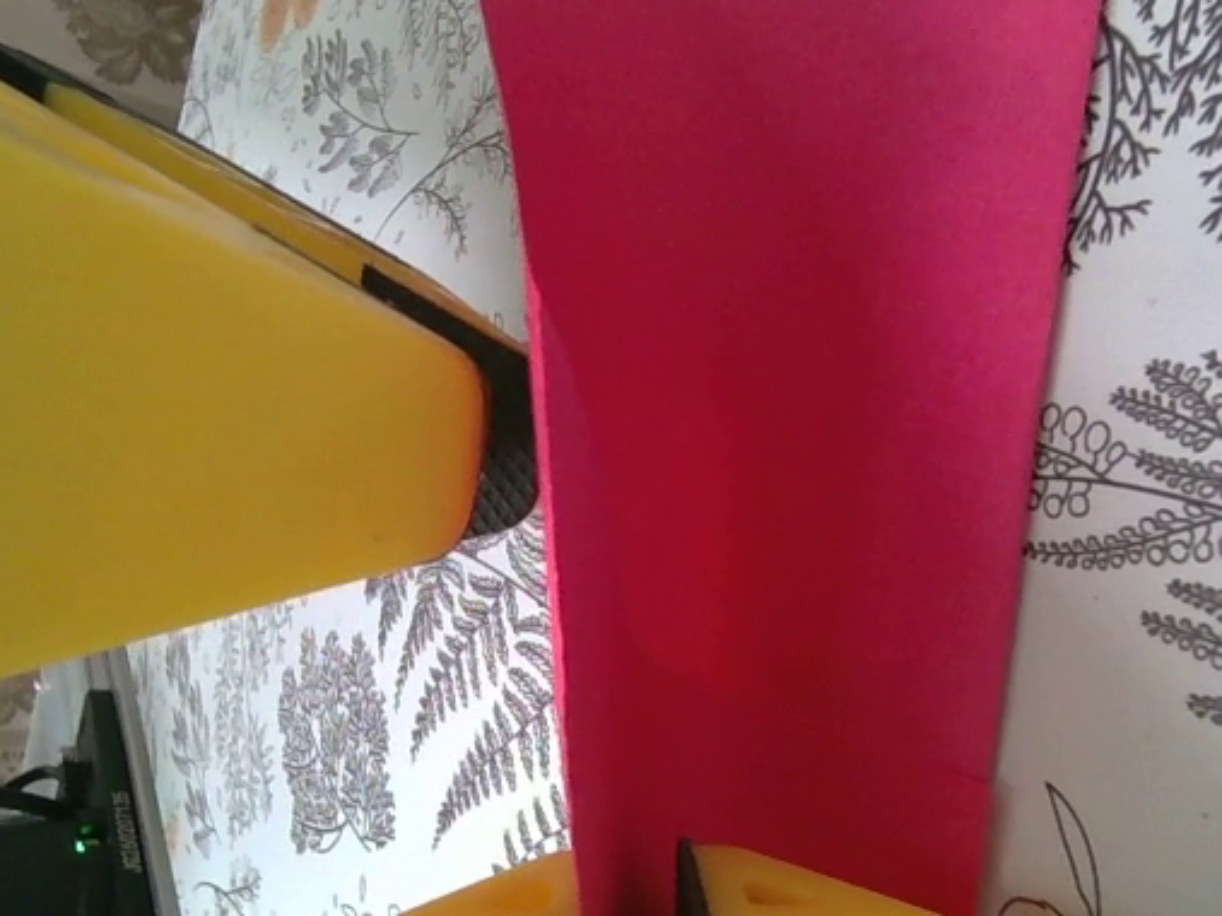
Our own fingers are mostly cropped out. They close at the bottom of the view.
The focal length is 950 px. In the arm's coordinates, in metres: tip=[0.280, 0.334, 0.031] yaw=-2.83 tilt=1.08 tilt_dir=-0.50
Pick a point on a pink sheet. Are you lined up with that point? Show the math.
Pink sheet: pixel (799, 162)
Going straight down, the gripper lands at: (648, 888)
Error right in the image ≈ 0.021 m
Error up in the image ≈ 0.073 m
Image right, in the arm's axes = (cos(yaw), sin(yaw)) = (cos(-2.83), sin(-2.83)) = (-0.952, -0.307)
Image up, in the arm's axes = (-sin(yaw), cos(yaw)) = (0.307, -0.952)
Move = error right × image right + error up × image up = 0.021 × (-0.952, -0.307) + 0.073 × (0.307, -0.952) = (0.002, -0.076) m
Goal = tip + move = (0.280, 0.334) + (0.002, -0.076) = (0.282, 0.258) m
Distance to move = √(0.002² + (-0.076)²) = 0.076 m
Lined up (within 0.02 m)? 0.076 ≥ 0.02, so no
